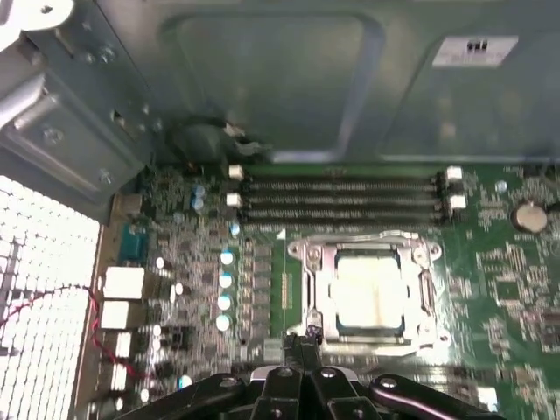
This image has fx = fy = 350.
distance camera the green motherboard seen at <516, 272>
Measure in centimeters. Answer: About 22.9 cm.
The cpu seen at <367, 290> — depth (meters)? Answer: About 0.221 m.
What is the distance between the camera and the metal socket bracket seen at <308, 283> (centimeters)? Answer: About 22.7 cm.
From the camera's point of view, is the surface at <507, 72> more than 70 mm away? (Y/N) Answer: Y.
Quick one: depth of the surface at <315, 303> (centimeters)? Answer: About 22.2 cm.
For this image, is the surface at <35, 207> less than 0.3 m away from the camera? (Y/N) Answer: Y.
